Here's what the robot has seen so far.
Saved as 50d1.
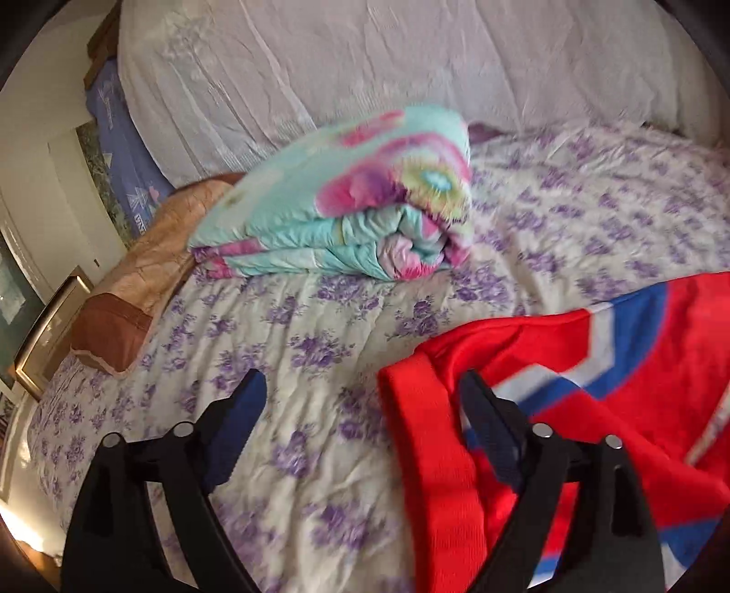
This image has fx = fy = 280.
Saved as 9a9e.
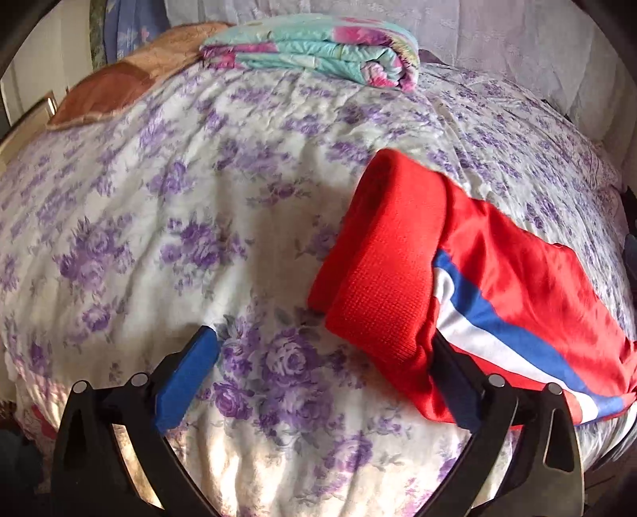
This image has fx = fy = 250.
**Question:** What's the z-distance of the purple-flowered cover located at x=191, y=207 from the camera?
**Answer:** about 15.3cm

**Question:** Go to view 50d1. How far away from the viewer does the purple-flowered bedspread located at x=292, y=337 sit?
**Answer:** about 28.7cm

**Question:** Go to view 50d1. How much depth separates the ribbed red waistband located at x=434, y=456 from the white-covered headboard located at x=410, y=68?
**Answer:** about 28.8cm

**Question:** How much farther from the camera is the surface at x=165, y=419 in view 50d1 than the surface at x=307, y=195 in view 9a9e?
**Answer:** 6.9cm

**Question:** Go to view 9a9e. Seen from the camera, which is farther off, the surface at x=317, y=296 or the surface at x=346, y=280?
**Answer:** the surface at x=317, y=296

